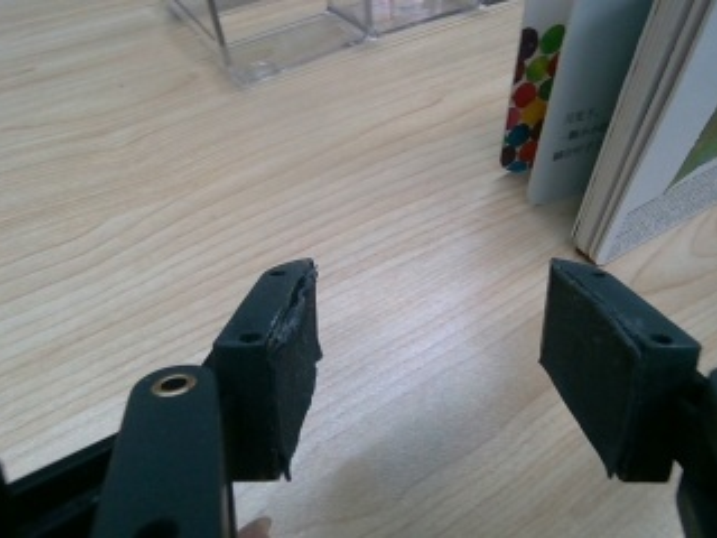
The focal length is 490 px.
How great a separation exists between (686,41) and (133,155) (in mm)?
203

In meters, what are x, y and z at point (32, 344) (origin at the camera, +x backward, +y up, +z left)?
(-0.153, -0.023, 0.100)

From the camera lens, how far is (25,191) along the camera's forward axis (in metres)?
0.20

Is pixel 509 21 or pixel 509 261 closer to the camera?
pixel 509 261

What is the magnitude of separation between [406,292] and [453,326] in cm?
1.9

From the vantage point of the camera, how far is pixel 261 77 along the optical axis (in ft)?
0.82

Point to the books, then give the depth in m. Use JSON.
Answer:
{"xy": [682, 124], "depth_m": 0.127}

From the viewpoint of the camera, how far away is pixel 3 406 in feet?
0.46

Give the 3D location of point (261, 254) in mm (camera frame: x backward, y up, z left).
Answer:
(-172, 5, 34)

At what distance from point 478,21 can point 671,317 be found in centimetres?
21.7

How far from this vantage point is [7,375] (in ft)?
0.48

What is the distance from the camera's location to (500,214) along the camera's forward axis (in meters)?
0.18

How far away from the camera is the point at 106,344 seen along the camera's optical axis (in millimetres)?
151

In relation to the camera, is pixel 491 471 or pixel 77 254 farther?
pixel 77 254

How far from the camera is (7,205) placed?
7.76 inches

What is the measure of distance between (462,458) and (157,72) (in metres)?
0.25

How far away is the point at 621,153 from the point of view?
13.5cm

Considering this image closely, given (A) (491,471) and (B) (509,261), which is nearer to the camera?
(A) (491,471)
